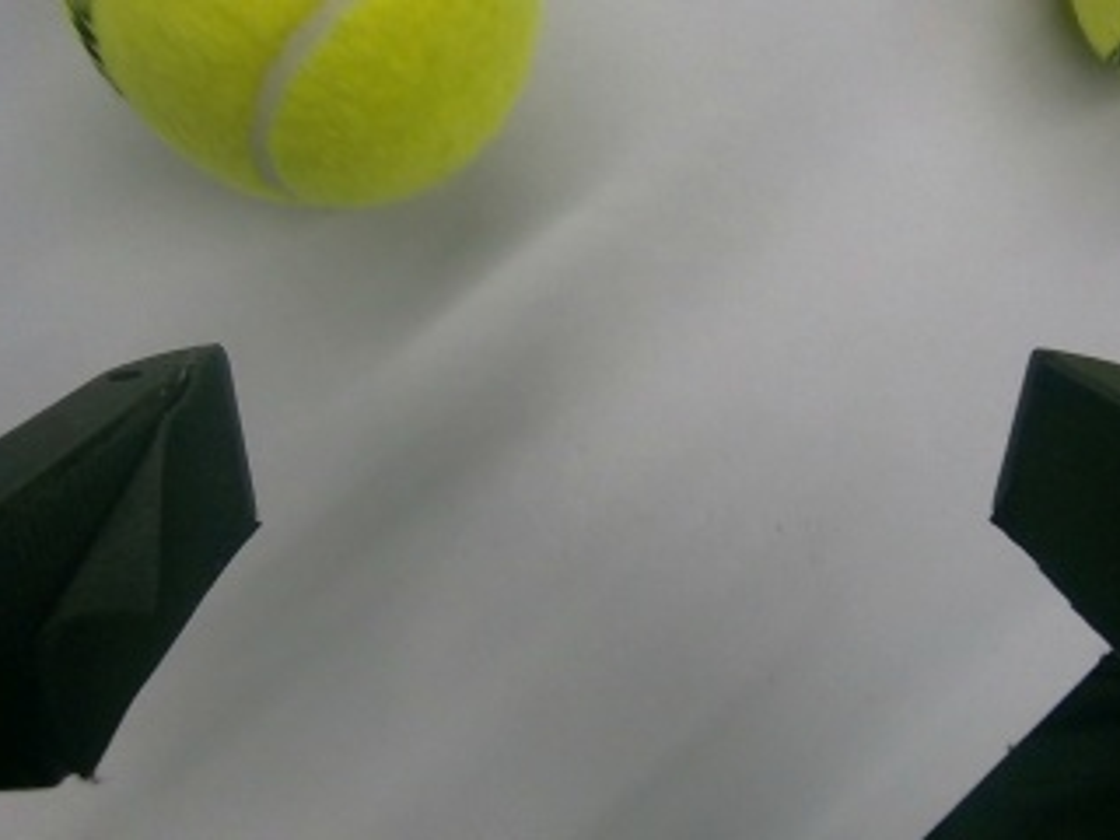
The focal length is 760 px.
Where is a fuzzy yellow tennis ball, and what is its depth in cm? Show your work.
Pixel: (330, 99)
Endpoints: (131, 103), (512, 103)
Size in pixels = 512 - 131 = 381 px
True size: about 5.1 cm
Distance from the camera = focal length * true size / size in pixels = 760 * 5.1 / 381 = 10.2 cm
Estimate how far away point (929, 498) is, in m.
0.193
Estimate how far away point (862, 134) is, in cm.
17.5
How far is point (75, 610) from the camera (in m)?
0.060
